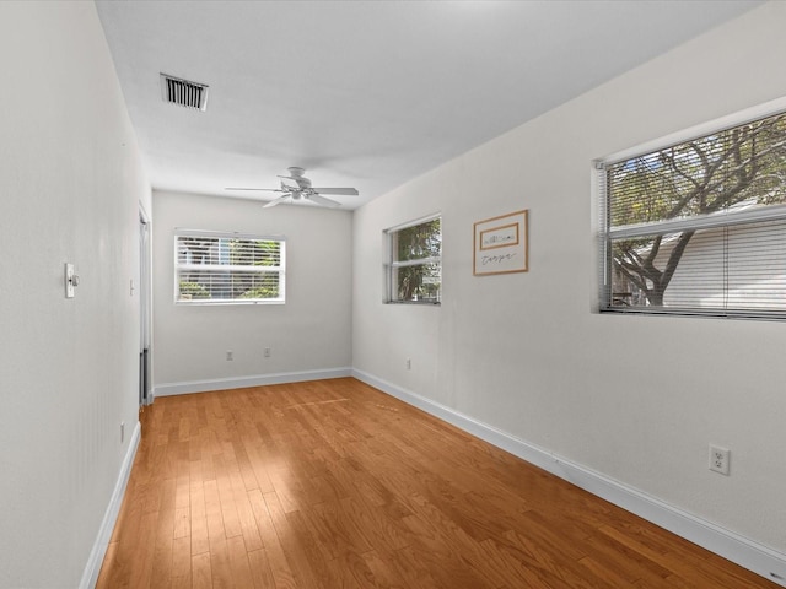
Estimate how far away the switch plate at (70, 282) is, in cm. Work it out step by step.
Opposite edges: (69, 263), (70, 298)
Physical size ≈ 12.5 cm
Apparent size = √((70 − 69)² + (298 − 263)²) = 35 px
Focal length ≈ 400 px
Depth = focal length × physical size / apparent size = 400 × 12.5 / 35 = 142.9 cm
